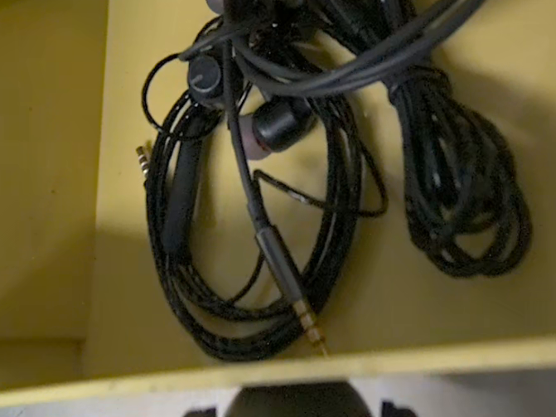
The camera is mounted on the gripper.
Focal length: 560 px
The point at (15,31) sits 169 millimetres from the camera.
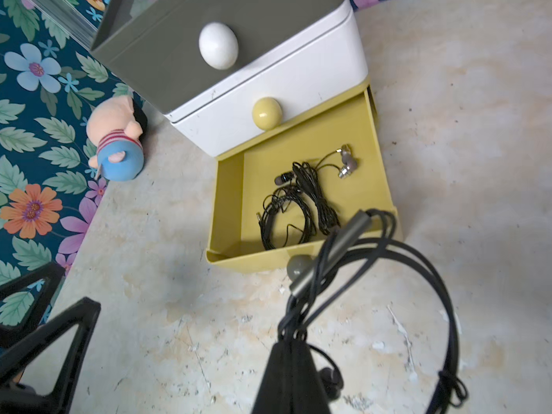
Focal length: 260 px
The point at (338,98) sits 263 millimetres from the camera.
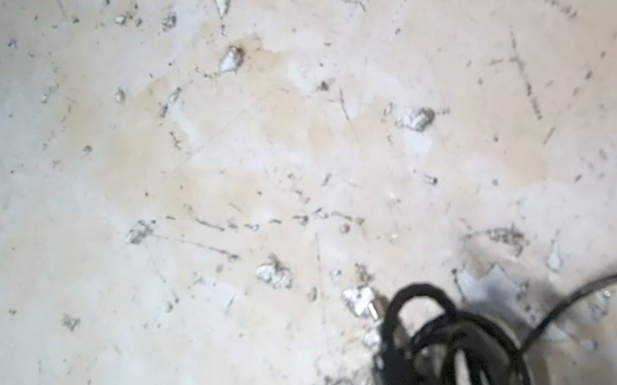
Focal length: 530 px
The point at (36,289) sits 178 millimetres from the camera.
